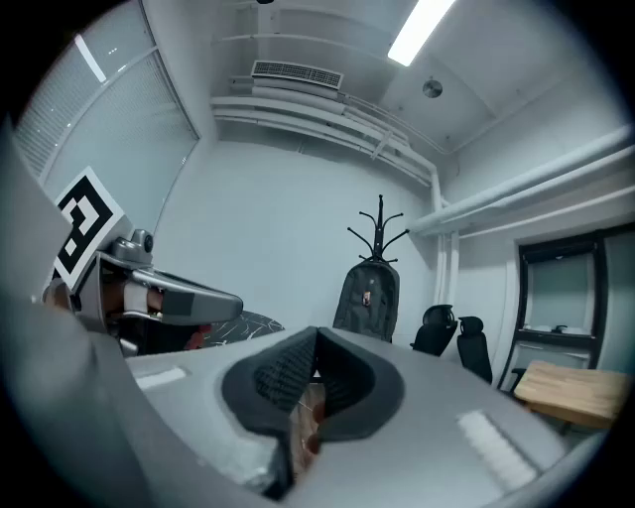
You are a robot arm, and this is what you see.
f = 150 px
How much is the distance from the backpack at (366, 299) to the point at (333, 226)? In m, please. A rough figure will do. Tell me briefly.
~1.0 m

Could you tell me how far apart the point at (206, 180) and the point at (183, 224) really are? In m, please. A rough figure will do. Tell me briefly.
Around 0.6 m, point to point.

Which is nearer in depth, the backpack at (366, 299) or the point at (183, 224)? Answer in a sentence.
The backpack at (366, 299) is in front.

